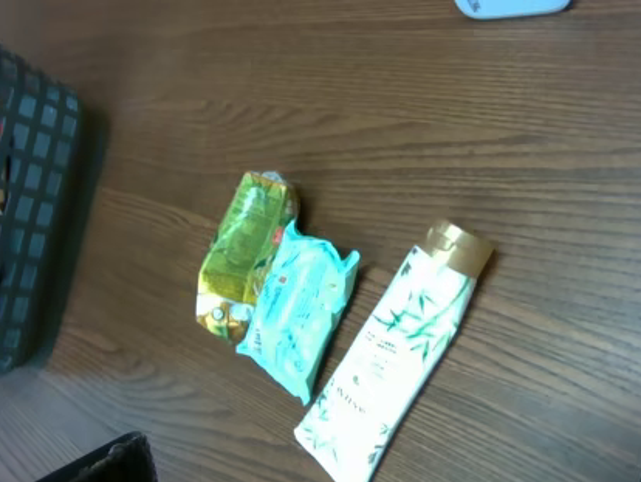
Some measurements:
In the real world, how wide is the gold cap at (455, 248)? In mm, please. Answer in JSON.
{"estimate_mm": 25}

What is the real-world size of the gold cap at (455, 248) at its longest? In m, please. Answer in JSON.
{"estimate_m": 0.043}

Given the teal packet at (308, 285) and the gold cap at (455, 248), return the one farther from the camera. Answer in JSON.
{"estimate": "teal packet"}

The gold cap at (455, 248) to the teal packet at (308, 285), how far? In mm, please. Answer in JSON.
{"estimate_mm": 134}

